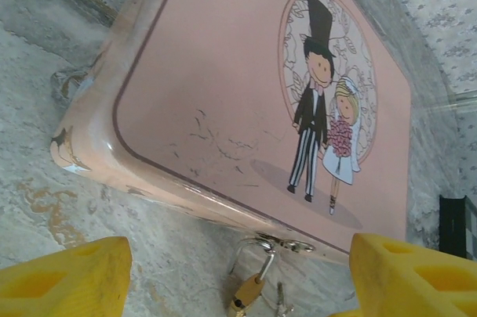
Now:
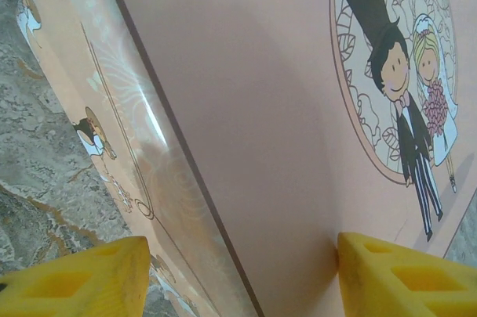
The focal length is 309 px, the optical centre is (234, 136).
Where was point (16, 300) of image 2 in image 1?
on the gripper
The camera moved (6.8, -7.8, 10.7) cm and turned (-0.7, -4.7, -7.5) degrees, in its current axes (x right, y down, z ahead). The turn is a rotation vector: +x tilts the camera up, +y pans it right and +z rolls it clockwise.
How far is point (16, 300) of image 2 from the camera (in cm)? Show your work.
In image 1: it moves with the camera, so can't triangulate
Depth ≈ 5.9 cm
